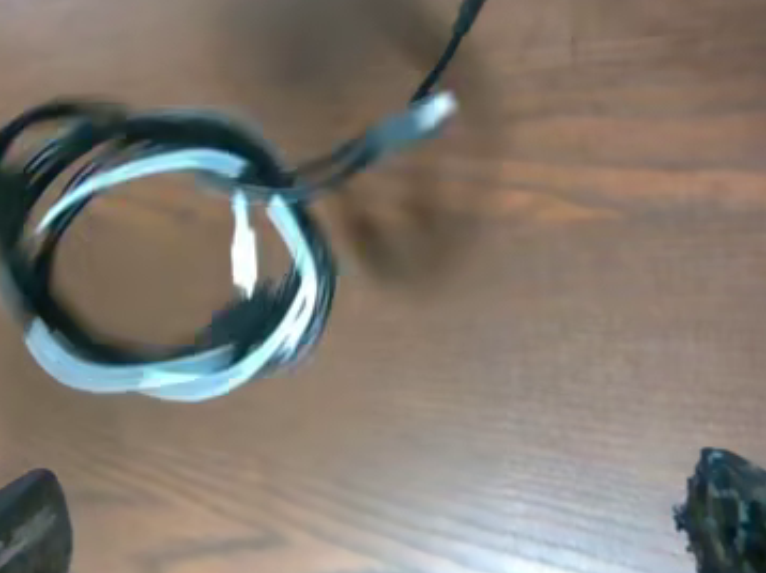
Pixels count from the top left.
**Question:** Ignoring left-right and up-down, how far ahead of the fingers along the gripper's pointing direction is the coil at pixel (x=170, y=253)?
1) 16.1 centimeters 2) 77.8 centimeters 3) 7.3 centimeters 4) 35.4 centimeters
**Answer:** 4

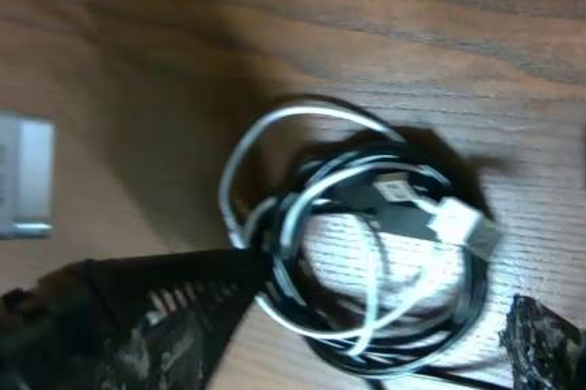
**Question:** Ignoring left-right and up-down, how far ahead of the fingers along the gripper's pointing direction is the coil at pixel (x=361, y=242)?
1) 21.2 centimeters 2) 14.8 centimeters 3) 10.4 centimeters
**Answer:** 3

